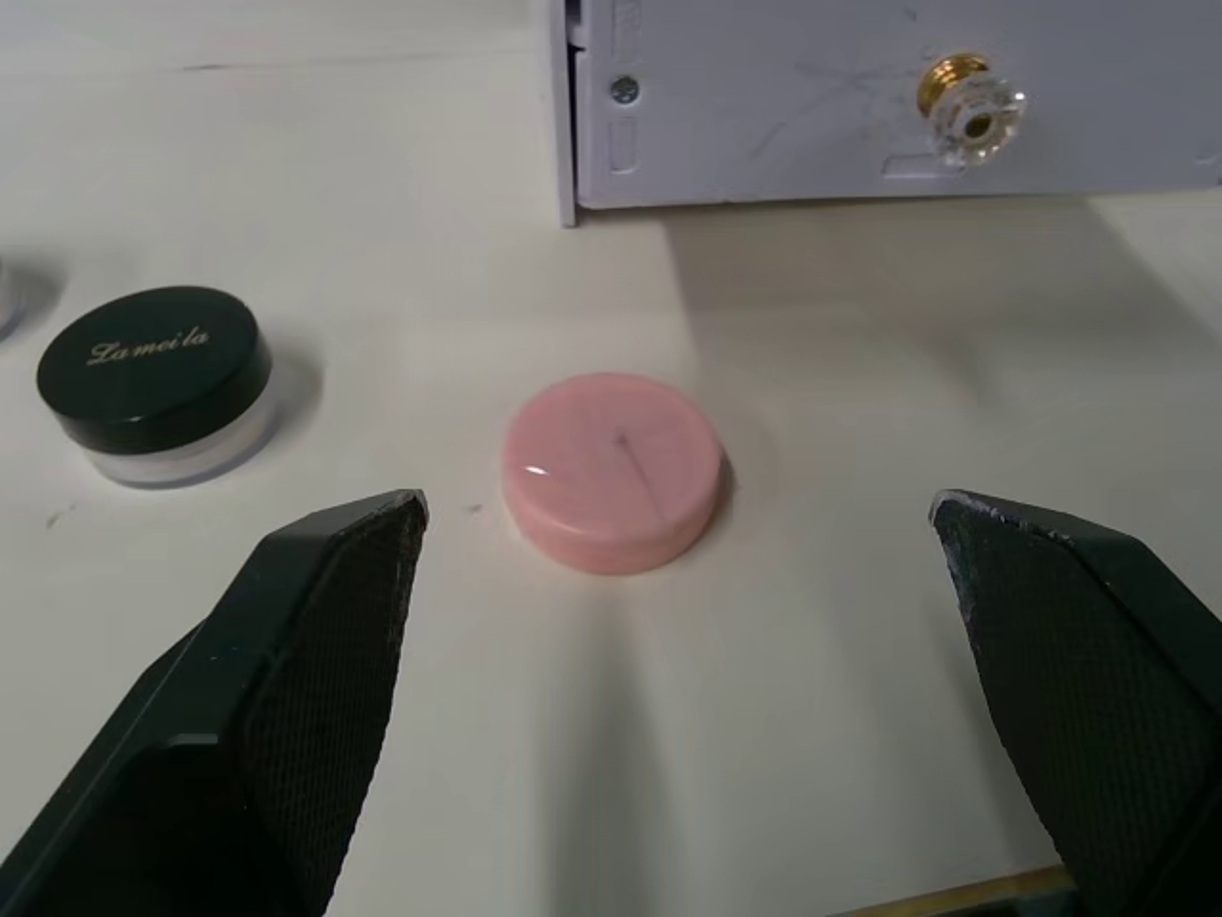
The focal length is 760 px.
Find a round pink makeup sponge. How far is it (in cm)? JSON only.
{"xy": [613, 459], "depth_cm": 18.7}
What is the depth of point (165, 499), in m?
0.20
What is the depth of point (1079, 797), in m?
0.07
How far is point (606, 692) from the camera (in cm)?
16.3
